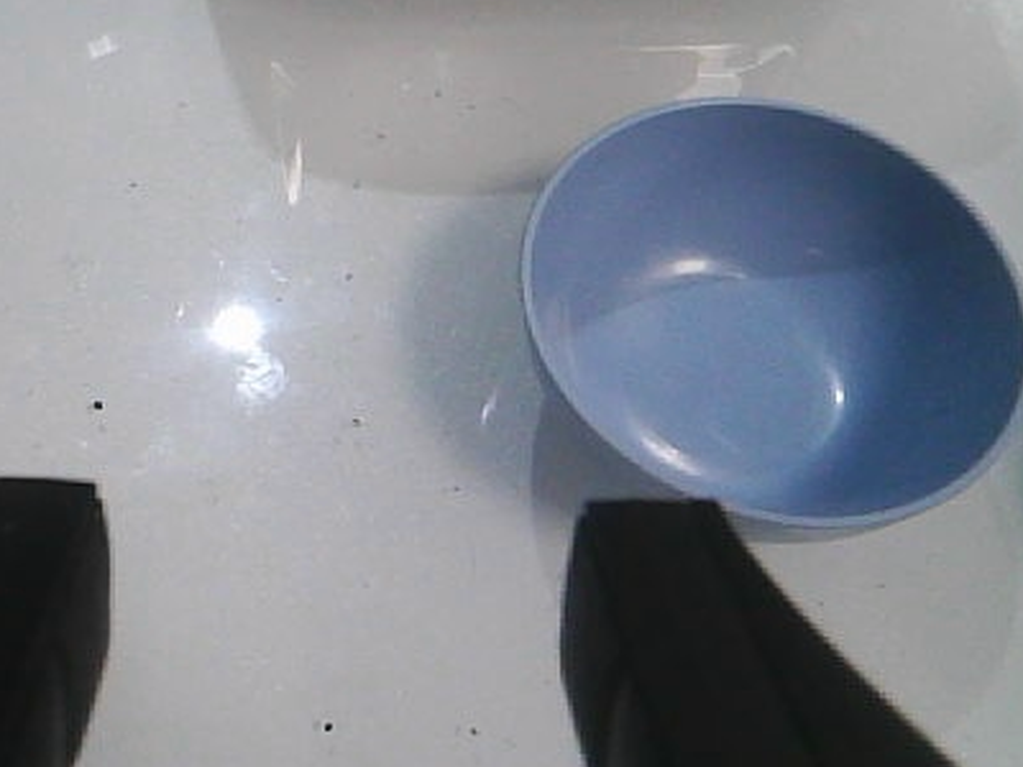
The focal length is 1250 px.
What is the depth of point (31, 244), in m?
0.408
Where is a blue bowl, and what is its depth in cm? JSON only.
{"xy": [771, 305], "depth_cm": 39.1}
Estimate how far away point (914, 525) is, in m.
0.361
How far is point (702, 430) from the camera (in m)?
0.371
